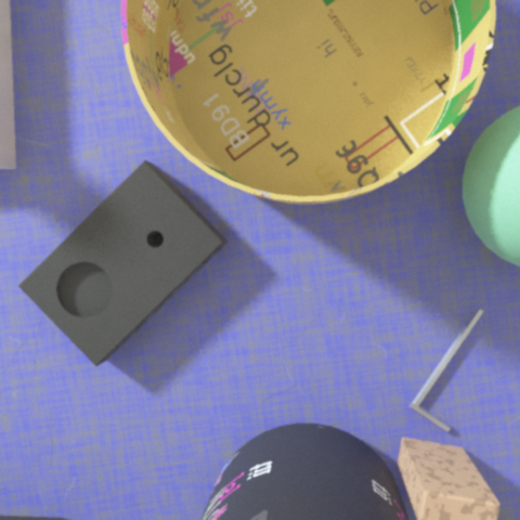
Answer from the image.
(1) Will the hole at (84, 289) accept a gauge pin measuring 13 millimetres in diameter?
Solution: yes
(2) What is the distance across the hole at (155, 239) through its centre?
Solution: 6 millimetres
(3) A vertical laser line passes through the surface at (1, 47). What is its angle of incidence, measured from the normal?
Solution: 90°
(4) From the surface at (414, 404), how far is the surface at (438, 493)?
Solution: 54 millimetres
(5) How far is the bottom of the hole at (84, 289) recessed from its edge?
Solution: 4 millimetres
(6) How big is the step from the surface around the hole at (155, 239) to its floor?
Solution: 11 millimetres
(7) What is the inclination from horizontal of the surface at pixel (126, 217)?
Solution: 0°
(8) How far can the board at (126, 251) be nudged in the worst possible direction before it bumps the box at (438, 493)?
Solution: 99 millimetres
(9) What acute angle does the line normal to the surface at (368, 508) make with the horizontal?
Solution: 0°
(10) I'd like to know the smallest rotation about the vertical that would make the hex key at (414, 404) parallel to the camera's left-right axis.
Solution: 56°
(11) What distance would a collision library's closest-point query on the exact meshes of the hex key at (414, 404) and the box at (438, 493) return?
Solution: 5 millimetres
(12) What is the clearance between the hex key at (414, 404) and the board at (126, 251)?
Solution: 92 millimetres
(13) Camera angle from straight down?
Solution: 5°
